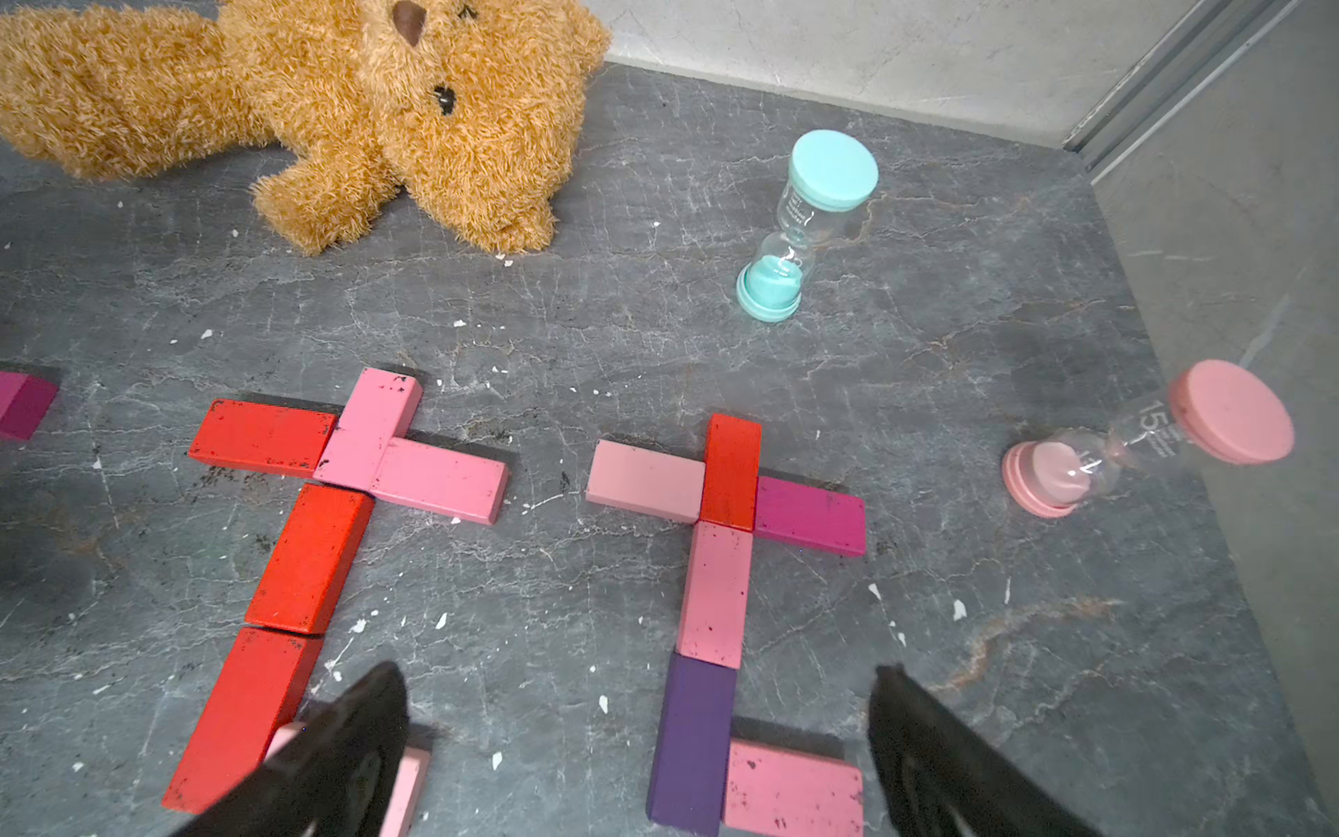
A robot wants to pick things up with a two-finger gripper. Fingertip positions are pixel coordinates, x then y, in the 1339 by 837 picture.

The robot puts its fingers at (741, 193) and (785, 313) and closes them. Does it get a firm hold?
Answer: No

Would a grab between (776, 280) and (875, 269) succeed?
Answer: No

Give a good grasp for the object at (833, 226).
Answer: [[756, 187], [863, 243]]

